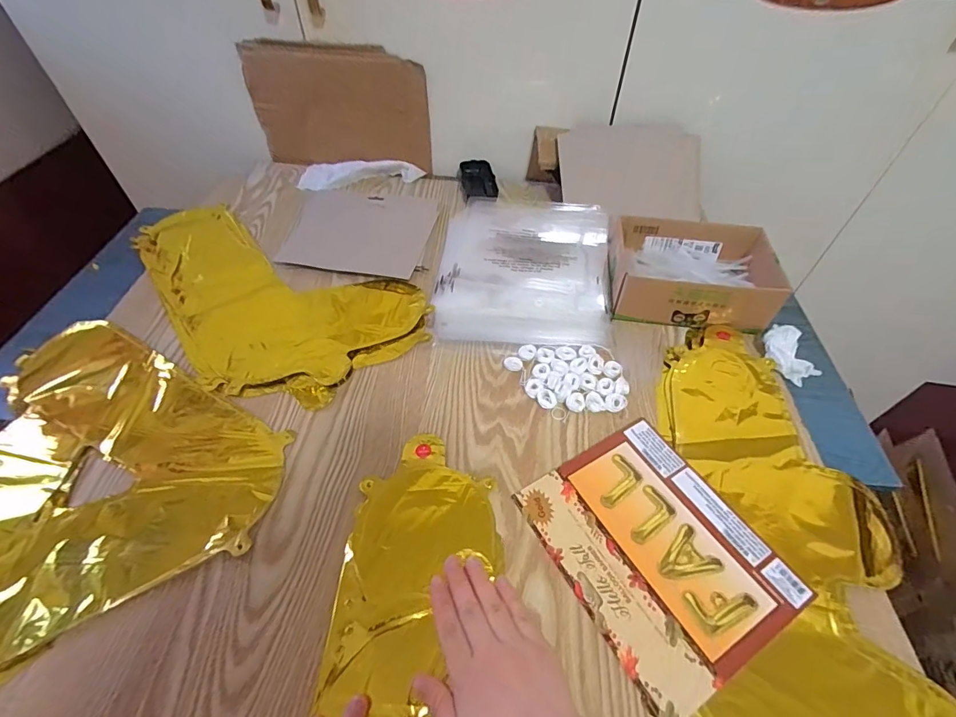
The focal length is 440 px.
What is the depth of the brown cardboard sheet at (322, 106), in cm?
69.3
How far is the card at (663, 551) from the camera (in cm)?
37.0
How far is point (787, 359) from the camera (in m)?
0.490
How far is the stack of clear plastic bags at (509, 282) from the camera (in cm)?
60.7
